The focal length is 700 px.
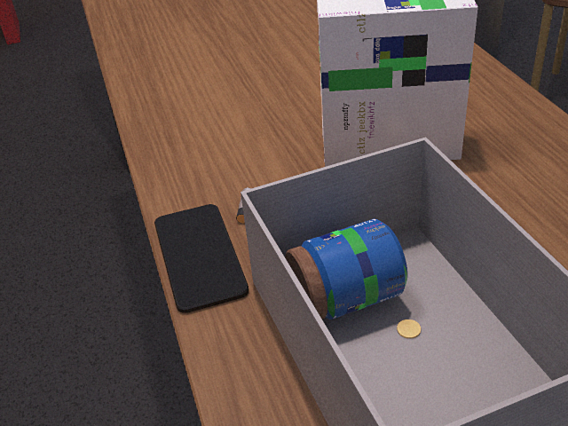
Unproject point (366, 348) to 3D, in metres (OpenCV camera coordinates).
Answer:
(0.078, 0.127, 0.651)

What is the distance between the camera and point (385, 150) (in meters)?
0.69

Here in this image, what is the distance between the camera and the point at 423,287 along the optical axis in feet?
2.32

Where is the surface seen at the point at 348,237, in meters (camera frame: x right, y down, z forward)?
(0.061, 0.023, 0.654)

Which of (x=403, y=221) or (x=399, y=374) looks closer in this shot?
(x=399, y=374)

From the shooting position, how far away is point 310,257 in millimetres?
641

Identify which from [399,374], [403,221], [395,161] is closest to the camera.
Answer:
[399,374]

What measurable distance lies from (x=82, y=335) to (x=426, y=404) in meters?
1.40

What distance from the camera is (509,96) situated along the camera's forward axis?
983mm

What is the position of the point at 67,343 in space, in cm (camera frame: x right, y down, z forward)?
(-56.3, 33.9, 181.0)

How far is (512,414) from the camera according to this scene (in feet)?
1.53

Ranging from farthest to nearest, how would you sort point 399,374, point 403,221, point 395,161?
point 403,221, point 395,161, point 399,374

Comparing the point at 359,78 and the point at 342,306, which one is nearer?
the point at 342,306

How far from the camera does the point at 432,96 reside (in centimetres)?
81.7

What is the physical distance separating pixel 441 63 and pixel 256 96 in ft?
1.08

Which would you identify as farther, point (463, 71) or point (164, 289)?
point (463, 71)

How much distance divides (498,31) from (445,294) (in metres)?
2.27

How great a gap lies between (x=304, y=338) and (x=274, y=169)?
345 millimetres

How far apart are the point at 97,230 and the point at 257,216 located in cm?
163.0

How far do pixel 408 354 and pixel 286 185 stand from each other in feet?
0.64

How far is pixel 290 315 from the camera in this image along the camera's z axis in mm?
608

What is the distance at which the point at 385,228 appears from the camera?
0.66m

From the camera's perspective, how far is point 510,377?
61.4 cm
